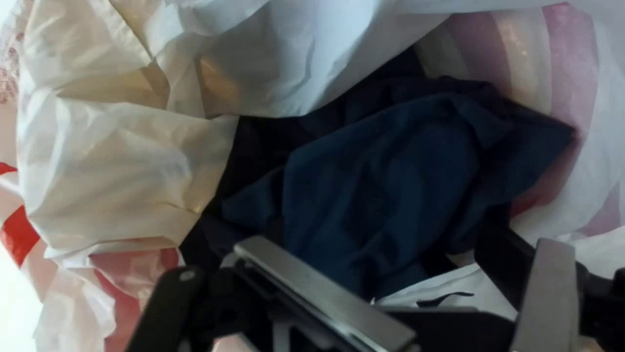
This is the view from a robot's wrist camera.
(1) what is distance of the spot at pixel x=204, y=32 to the camera
In cm, please. Digits only.
Solution: 17.7
(2) Now find how far the spot at pixel x=58, y=251 is from the bag seen at x=122, y=165. In cm, please. Digits only.
Solution: 5.5
(3) Which is more close to camera, the bag seen at x=122, y=165 or the spot at pixel x=31, y=304?
Solution: bag seen at x=122, y=165
(4) Give me the depth of the spot at pixel x=58, y=251. In cm, please. Digits only.
Solution: 18.2
(5) Can you tell how far the spot at pixel x=176, y=80 is from the camera? In cm, please. Digits only.
Solution: 19.1
(6) What's the camera's distance to the spot at pixel x=56, y=338? In cm, please. Digits only.
Solution: 21.7
(7) Depth of the spot at pixel x=211, y=85 from the viewer? In cm, please. Digits only.
Solution: 20.7
